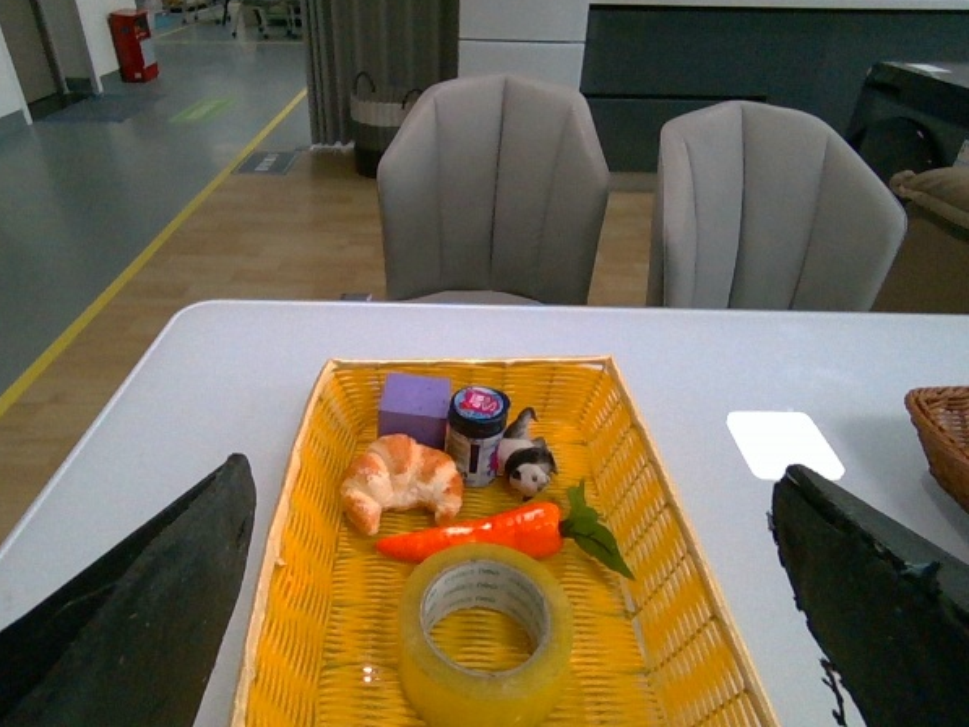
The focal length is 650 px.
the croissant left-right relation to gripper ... left
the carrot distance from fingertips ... 15.3 inches
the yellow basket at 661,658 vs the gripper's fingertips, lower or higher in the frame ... lower
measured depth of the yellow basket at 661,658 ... 16.3 inches
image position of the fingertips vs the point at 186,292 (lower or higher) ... lower
